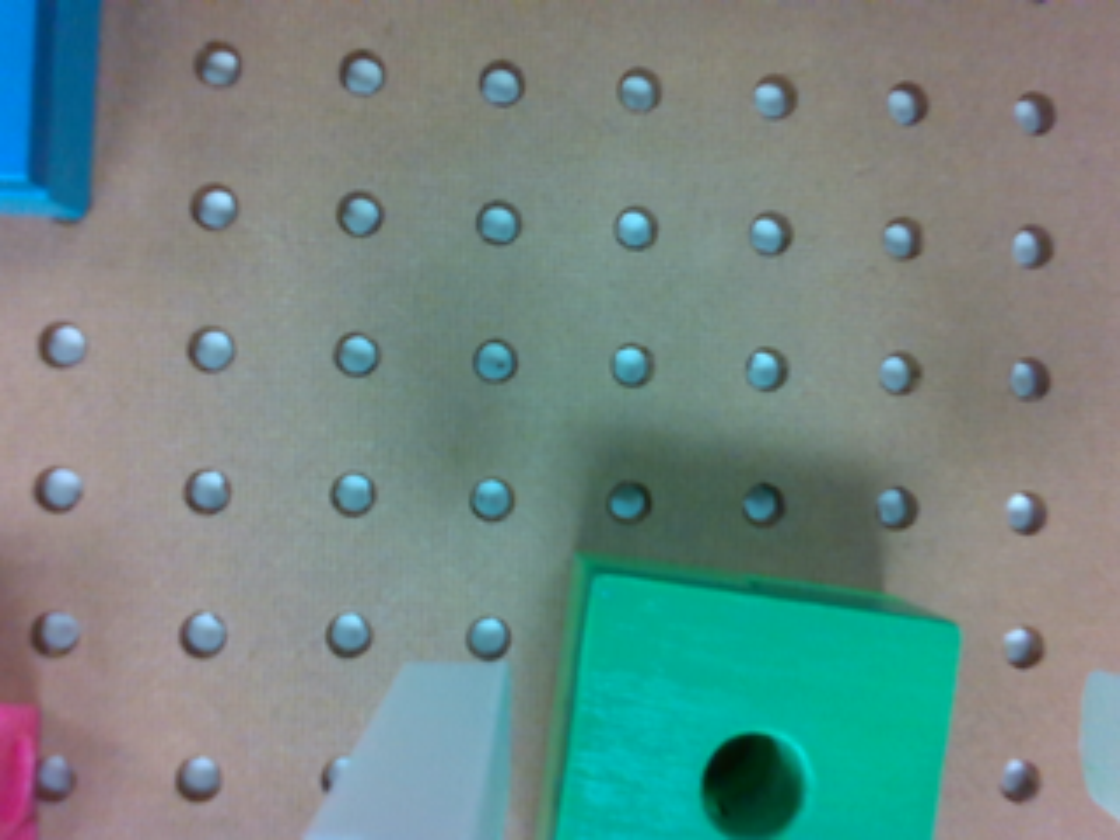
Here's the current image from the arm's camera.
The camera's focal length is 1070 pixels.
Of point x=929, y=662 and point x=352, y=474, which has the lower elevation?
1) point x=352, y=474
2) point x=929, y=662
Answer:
1
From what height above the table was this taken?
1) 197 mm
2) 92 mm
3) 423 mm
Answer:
1
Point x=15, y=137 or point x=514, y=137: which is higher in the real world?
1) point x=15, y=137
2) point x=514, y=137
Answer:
1
